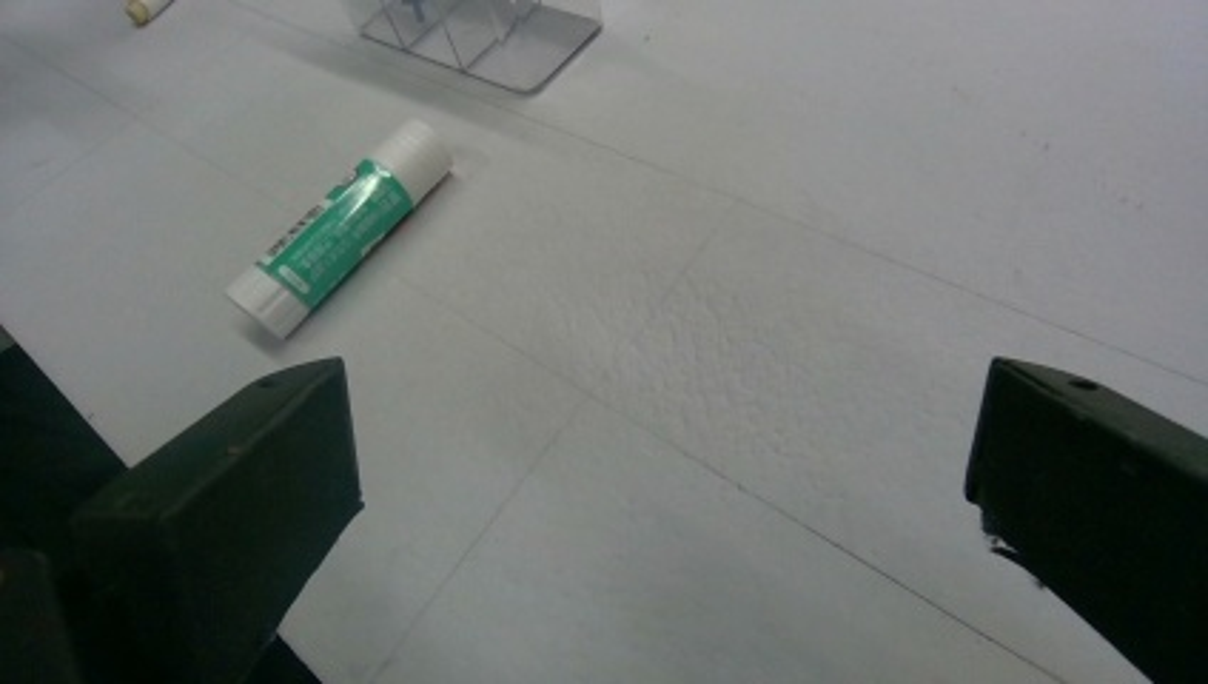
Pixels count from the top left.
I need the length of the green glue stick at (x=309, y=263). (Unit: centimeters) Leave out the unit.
9.5
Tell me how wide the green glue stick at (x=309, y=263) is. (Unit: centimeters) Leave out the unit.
2.4
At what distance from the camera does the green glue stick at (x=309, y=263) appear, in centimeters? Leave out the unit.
21.8
